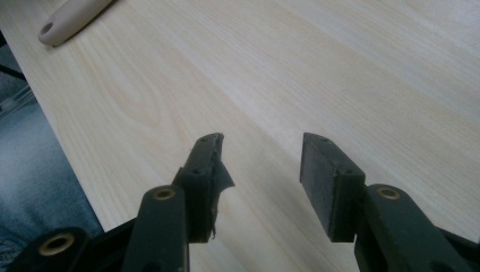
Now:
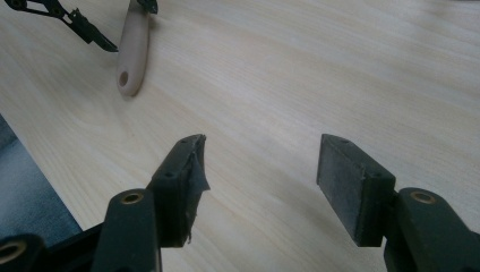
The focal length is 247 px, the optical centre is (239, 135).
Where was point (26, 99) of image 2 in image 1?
[59, 69]
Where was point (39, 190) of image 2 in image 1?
[56, 170]
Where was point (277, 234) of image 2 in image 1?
out of view
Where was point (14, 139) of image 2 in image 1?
[32, 104]
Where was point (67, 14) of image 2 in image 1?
moved
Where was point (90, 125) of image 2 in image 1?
[134, 120]
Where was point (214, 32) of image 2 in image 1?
[300, 34]
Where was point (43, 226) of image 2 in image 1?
[57, 209]
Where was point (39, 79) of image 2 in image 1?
[75, 48]
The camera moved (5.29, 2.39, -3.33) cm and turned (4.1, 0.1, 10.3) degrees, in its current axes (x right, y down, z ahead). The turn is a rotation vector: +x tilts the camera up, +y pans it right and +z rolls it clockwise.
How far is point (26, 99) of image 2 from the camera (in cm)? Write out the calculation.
Match in image 1: (59, 69)
Lens distortion: small
Without the rotation = (59, 69) rotated by (-4.1, -0.1, -10.3) degrees = (53, 120)
Parallax in x = 53 - 26 = 27 px
Pixels from centre = 53 - 239 = -186 px
Depth = (focal length * move right - pixels from centre * move ahead) / parallax = (247 * 5.29 - (-186) * (-3.33)) / 27 = (1306.63 - 619.38) / 27 = 687.25 / 27 = 25.5 cm
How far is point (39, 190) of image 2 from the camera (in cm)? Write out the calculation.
Match in image 1: (56, 170)
Lens distortion: small
Without the rotation = (56, 170) rotated by (-4.1, -0.1, -10.3) degrees = (63, 221)
Parallax in y = 221 - 190 = 31 px
Pixels from centre = 221 - 135 = 86 px
Depth = (focal length * move down - pixels from centre * move ahead) / parallax = (247 * 2.39 - 86 * (-3.33)) / 31 = (590.33 - (-286.38)) / 31 = 876.71 / 31 = 28.3 cm
